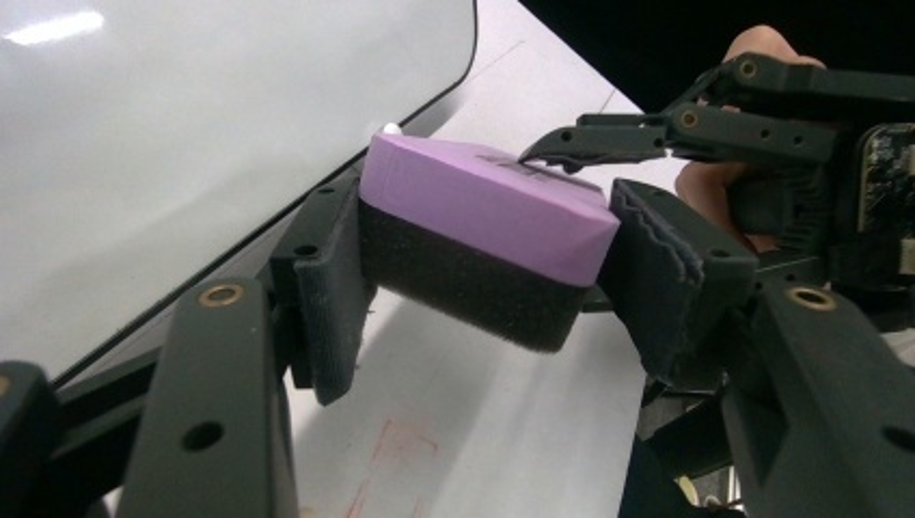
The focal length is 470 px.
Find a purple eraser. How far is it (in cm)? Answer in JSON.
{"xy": [529, 214], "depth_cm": 8.9}
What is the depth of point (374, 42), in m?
0.202
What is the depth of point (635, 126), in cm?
14.3
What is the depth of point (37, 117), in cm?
10.5
